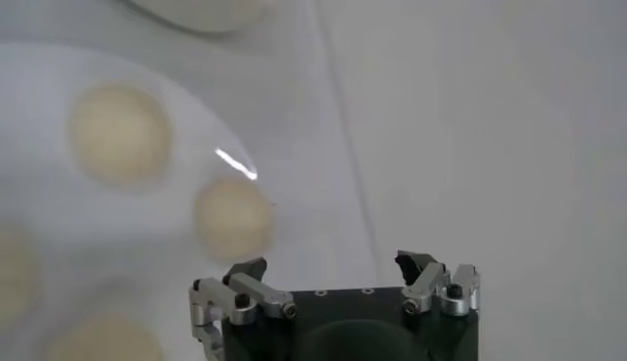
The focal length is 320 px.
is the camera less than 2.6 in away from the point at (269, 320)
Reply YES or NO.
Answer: NO
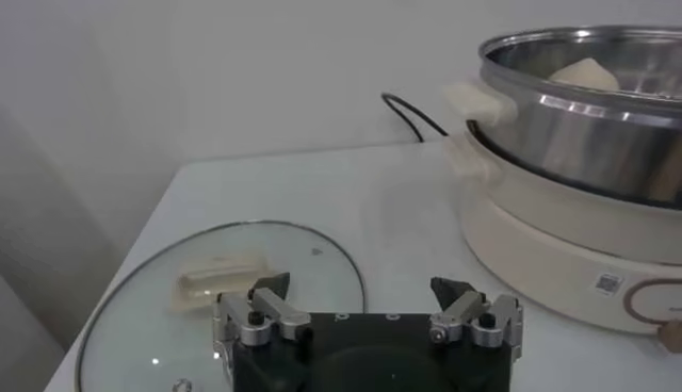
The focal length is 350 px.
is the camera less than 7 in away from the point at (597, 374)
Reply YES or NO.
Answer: NO
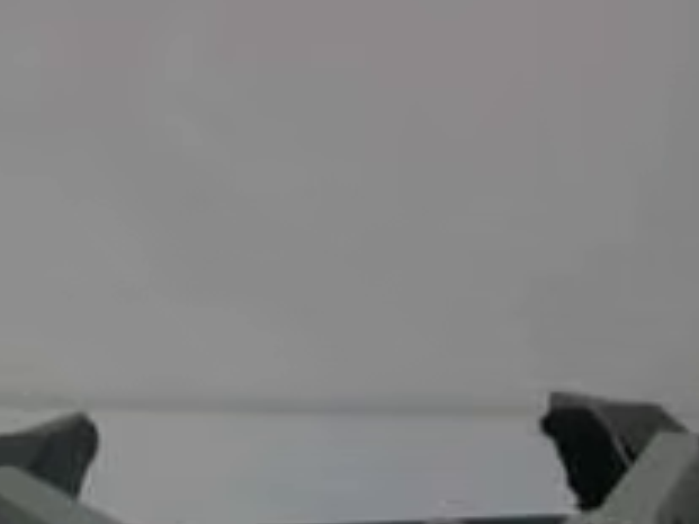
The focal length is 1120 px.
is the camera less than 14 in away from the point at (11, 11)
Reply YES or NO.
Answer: NO
